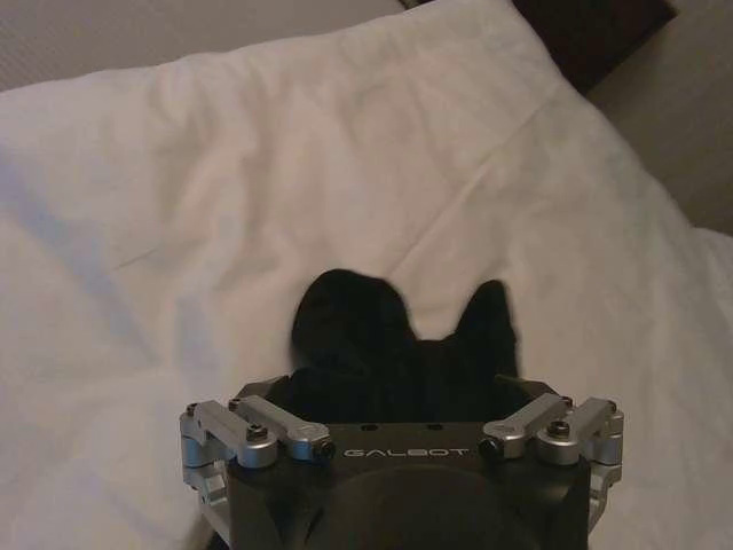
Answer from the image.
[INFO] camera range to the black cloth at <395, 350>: 32.3 centimetres
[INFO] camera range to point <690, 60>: 260.1 centimetres
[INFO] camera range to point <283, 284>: 34.4 centimetres
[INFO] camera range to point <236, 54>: 47.1 centimetres
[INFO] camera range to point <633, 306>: 71.0 centimetres
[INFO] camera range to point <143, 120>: 34.8 centimetres
